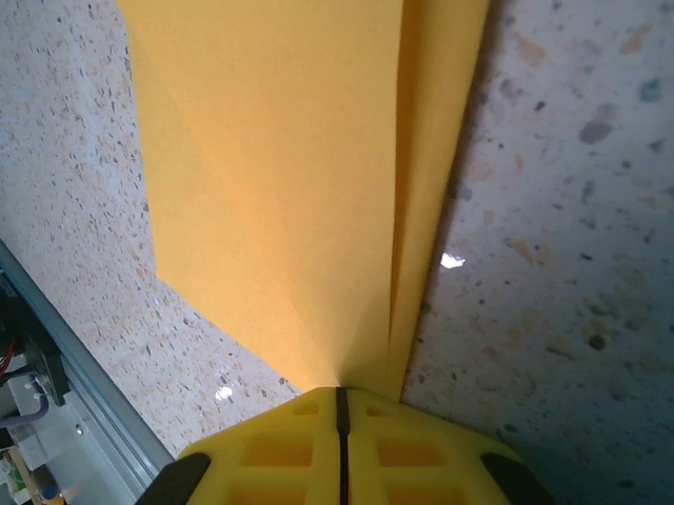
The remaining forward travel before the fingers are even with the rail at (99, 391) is fourteen centimetres.
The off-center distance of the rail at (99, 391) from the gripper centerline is sixteen centimetres left.
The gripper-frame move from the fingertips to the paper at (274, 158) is one centimetre left, five centimetres up and one centimetre forward.
